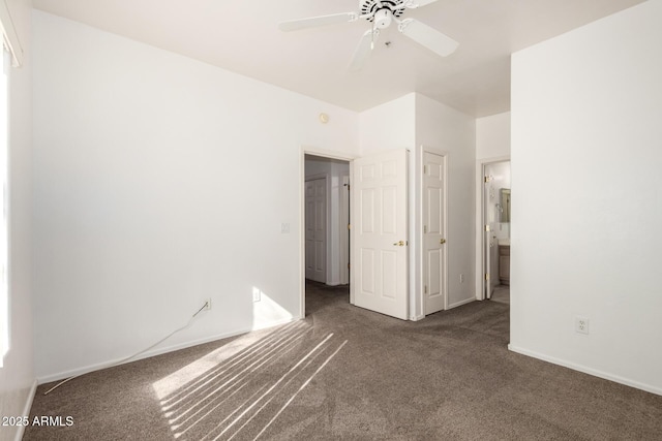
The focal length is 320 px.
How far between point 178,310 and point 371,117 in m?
3.20

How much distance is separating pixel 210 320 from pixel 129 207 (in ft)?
4.11

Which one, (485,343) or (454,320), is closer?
(485,343)

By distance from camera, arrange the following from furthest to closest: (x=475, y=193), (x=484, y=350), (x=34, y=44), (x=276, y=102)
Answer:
(x=475, y=193), (x=276, y=102), (x=484, y=350), (x=34, y=44)

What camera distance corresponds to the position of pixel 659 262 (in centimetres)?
218

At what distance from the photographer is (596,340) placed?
7.98 feet

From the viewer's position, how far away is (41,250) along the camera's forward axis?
89.7 inches

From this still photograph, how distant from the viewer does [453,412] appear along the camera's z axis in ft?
6.43

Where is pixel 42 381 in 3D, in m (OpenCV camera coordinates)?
(-2.04, 1.14, 2.29)

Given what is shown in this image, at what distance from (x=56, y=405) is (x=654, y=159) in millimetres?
4234

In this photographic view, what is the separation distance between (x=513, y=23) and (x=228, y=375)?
3.41 meters

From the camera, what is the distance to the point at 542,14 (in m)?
2.33

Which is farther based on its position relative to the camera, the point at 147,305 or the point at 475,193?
the point at 475,193

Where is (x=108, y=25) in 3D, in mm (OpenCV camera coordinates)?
(-1701, -1492, 2463)

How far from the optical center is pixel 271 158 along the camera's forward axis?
351 centimetres

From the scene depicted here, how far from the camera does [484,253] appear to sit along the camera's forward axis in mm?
4695

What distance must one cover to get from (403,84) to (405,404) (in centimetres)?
304

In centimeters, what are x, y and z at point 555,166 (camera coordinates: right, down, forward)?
(183, -44, 263)

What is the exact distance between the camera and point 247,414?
76.4 inches

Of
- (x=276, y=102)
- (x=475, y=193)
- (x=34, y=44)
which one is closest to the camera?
(x=34, y=44)

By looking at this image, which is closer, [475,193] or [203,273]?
[203,273]

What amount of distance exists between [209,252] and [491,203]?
170 inches

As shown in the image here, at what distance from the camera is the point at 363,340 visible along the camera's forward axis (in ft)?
10.2
